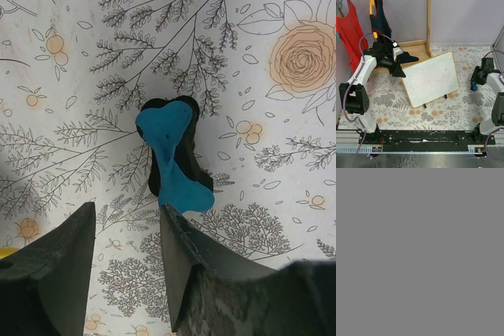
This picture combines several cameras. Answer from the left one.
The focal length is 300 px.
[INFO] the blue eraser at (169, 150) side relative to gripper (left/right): Right
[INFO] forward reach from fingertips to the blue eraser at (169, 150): 4.7 cm
